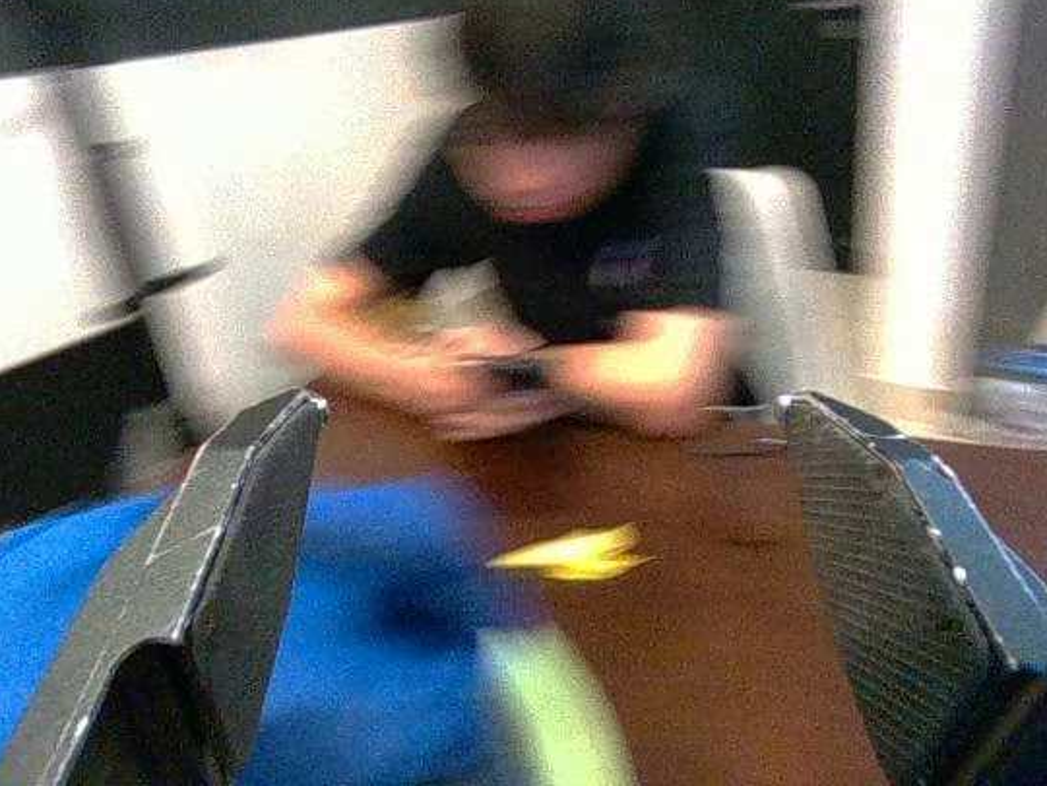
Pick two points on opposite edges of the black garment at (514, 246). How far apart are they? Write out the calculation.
Real span ≈ 36.0 cm
Edges: (383, 271), (713, 210)
Span in the image = √((713 − 383)² + (271 − 210)²) = 336 px
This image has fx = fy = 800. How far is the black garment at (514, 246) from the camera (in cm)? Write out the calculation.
Depth = focal length × real span ÷ span in the image = 800 × 36.0 ÷ 336 = 85.7 cm
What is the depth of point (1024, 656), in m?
0.065
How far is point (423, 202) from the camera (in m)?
0.866
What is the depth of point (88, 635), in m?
0.067
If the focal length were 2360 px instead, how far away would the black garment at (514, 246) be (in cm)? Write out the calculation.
Depth = focal length × real span ÷ span in the image = 2360 × 36.0 ÷ 336 = 252.9 cm
